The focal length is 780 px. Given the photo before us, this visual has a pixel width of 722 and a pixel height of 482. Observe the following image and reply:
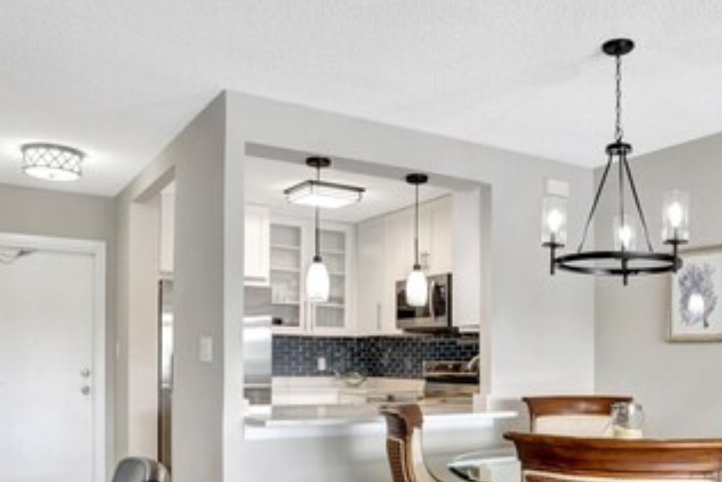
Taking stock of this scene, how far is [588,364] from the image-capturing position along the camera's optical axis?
4.69 m

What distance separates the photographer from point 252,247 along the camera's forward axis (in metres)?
6.46

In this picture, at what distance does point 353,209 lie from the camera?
671 cm

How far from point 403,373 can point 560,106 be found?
3746 millimetres

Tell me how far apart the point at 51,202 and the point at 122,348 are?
117 cm

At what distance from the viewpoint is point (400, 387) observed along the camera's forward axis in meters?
6.69

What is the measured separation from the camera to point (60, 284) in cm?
593

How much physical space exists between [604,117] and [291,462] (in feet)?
7.62

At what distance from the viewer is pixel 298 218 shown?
6981 millimetres

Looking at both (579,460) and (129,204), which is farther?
(129,204)

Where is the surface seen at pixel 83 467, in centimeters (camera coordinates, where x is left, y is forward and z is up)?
(202, 581, -168)

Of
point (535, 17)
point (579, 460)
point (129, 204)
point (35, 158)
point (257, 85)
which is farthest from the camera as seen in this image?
point (129, 204)

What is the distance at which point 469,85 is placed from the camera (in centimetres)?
355

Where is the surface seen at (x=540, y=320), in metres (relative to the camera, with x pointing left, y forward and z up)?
(-1.09, 4.57, -0.48)

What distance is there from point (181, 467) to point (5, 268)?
94.6 inches

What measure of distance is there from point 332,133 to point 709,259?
2111 mm

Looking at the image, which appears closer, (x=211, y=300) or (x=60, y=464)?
(x=211, y=300)

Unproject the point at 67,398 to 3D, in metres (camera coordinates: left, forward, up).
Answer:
(2.12, 5.85, -1.17)

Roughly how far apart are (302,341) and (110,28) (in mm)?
4577

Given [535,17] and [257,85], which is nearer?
[535,17]

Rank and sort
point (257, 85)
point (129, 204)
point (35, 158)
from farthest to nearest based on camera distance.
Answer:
point (129, 204), point (35, 158), point (257, 85)

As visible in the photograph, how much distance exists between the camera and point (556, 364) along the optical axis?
15.0ft

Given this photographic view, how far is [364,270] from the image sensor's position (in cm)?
712
